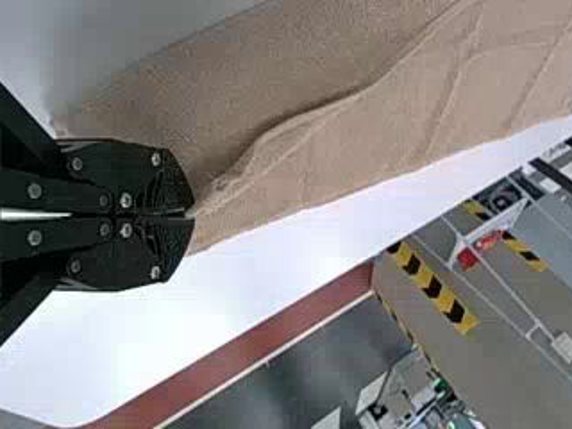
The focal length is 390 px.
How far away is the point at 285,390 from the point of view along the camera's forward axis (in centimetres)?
386.1

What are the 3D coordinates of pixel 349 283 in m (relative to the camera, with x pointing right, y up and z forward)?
(0.484, -0.520, 2.906)

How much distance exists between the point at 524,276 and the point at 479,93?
2208mm

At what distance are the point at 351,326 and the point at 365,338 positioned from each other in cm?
70.8

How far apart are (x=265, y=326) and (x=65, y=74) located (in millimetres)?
2538

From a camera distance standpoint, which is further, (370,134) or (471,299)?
(471,299)

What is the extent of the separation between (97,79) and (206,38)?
72mm

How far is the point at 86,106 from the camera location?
0.836ft

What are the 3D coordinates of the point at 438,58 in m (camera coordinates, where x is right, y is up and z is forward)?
(0.160, 0.164, 0.390)

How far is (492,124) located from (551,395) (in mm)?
1943

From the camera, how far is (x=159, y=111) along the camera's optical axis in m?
0.28

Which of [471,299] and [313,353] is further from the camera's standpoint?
[313,353]

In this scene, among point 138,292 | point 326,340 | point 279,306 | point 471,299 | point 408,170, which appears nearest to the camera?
point 138,292

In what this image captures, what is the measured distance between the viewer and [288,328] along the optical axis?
9.379ft

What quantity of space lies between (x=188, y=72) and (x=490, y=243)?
2291 millimetres

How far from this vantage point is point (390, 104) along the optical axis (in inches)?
15.80

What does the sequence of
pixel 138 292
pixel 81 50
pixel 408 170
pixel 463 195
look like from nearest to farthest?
pixel 81 50
pixel 138 292
pixel 408 170
pixel 463 195

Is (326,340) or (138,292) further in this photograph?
(326,340)

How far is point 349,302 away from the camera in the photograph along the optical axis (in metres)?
3.18

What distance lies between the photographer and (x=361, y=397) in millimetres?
6596

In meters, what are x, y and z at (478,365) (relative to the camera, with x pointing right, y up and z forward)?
(1.117, -0.880, 2.150)

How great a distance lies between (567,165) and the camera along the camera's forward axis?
3.87 meters

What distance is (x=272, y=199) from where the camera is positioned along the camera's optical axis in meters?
0.40
